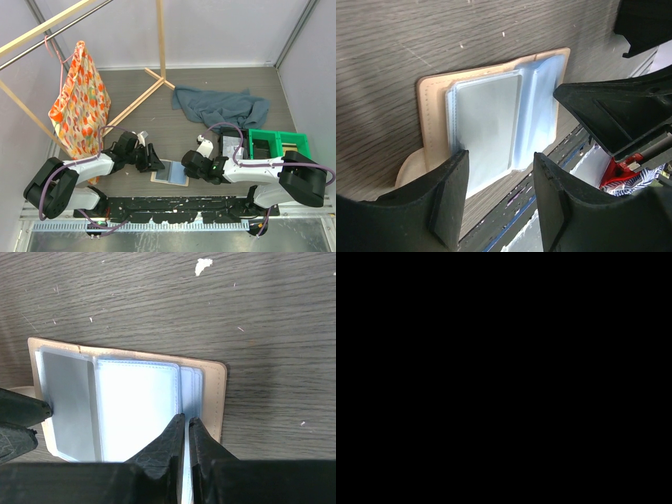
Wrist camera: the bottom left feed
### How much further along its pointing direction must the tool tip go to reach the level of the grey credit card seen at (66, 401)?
I'd say 0.035 m.

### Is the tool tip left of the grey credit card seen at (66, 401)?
no

